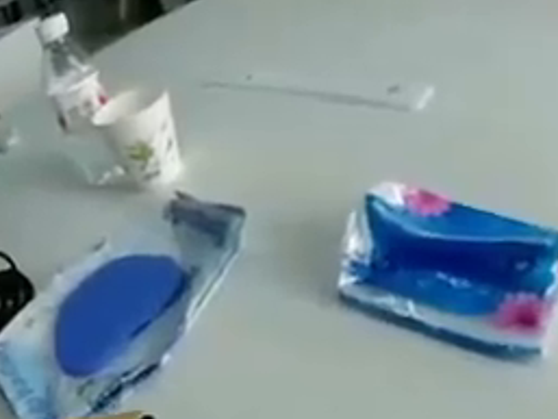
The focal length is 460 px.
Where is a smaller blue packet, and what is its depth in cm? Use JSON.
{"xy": [467, 276], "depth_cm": 27.0}
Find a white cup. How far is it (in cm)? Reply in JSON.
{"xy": [135, 124], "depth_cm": 35.0}
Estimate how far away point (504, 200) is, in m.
0.34
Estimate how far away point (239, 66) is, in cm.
60.2
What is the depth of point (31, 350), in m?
0.26
